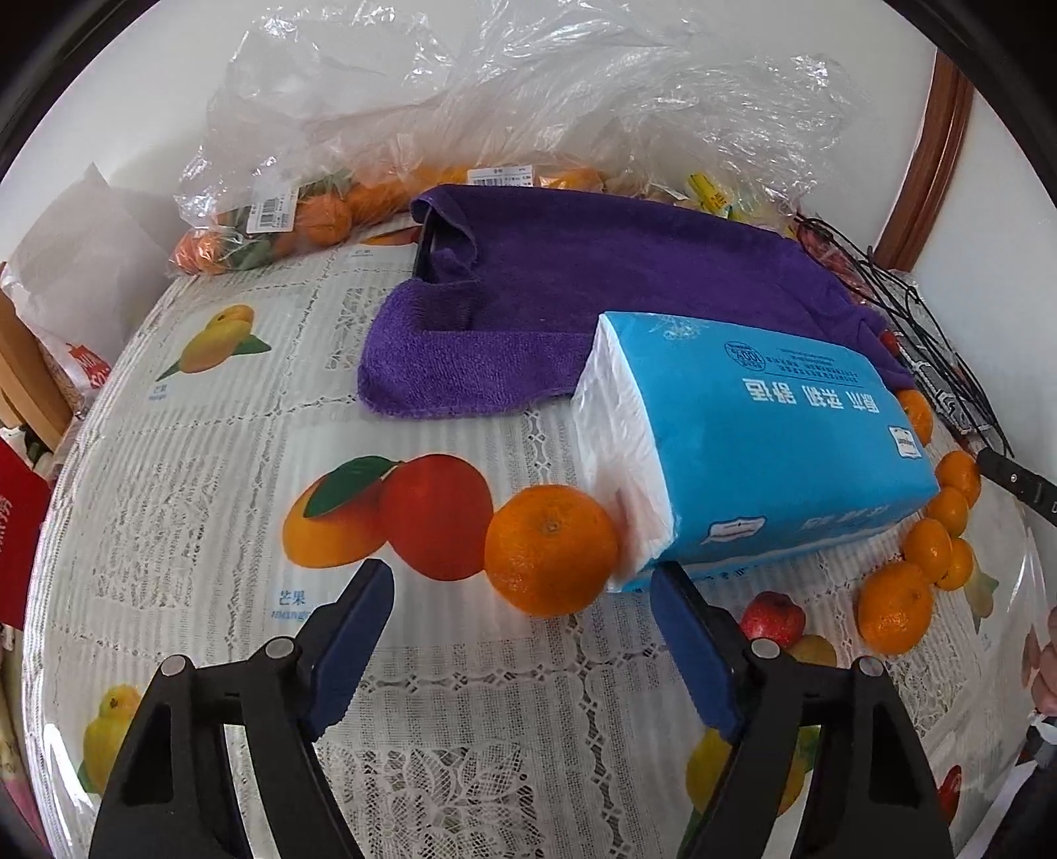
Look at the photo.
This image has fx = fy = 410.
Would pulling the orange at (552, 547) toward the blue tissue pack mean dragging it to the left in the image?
No
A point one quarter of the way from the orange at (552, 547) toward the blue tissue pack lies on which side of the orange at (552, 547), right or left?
Right
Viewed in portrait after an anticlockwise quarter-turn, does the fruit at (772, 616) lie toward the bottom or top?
Top
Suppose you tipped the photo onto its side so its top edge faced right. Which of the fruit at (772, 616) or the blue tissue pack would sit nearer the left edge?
The fruit
